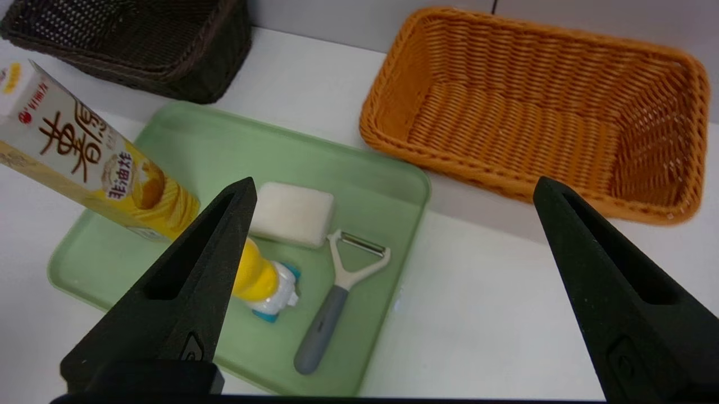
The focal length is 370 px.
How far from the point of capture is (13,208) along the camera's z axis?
0.460 metres

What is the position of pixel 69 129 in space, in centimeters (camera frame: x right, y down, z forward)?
(-21.6, -5.5, 26.7)

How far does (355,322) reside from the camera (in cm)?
35.7

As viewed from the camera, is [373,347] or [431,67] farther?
[431,67]

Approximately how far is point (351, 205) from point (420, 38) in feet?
0.675

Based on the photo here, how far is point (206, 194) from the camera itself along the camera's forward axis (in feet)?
1.430

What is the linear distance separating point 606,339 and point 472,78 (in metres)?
0.420

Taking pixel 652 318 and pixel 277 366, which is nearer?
pixel 652 318

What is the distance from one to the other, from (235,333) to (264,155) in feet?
0.684

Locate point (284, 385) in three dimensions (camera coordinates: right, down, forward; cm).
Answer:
(-7.3, 16.9, 34.0)

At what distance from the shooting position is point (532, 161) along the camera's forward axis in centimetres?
40.5

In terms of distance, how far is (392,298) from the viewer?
363 mm

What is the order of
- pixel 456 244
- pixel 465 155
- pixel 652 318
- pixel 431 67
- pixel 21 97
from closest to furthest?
pixel 652 318
pixel 21 97
pixel 456 244
pixel 465 155
pixel 431 67

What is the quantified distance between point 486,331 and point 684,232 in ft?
0.746

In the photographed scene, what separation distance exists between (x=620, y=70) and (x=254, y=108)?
0.429 metres

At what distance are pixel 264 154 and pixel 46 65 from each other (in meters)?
0.422

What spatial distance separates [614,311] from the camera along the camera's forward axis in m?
0.077

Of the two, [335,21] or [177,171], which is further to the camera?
[335,21]

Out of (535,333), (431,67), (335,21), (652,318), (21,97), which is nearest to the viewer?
(652,318)

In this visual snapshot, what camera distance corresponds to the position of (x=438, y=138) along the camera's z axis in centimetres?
42.4

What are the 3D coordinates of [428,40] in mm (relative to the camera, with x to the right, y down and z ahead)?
(77, -191, 423)

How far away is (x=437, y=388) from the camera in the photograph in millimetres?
327

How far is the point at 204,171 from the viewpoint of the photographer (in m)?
0.451
